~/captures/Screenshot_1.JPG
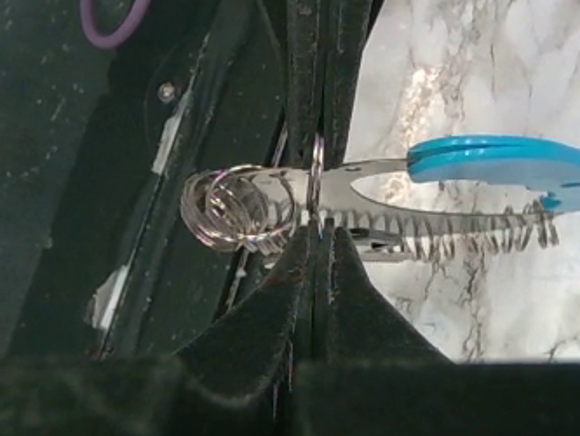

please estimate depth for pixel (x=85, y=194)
Roughly 17.1 in.
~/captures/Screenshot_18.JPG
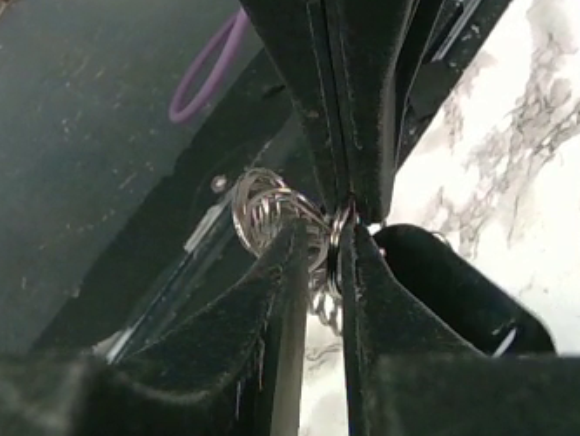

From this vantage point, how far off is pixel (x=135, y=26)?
Estimated at 23.3 in.
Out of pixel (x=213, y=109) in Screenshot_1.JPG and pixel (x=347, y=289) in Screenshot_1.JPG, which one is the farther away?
It's pixel (x=213, y=109) in Screenshot_1.JPG.
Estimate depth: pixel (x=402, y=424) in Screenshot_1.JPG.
It's 1.3 in away.
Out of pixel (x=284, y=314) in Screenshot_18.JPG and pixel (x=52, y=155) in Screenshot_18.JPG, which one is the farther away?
Pixel (x=52, y=155) in Screenshot_18.JPG is further away.
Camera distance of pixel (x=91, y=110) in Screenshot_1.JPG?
Depth: 17.4 in.
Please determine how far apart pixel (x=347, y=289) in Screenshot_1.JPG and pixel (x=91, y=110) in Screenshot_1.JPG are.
Roughly 14.5 in.
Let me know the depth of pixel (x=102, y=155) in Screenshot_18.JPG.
I'd estimate 20.7 in.
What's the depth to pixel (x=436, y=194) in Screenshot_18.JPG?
Pixel (x=436, y=194) in Screenshot_18.JPG sits about 15.6 in away.
